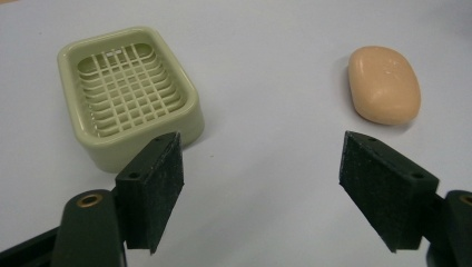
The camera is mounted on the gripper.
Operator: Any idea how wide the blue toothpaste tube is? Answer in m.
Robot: not in this picture
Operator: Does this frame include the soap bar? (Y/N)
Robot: Y
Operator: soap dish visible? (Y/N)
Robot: Y
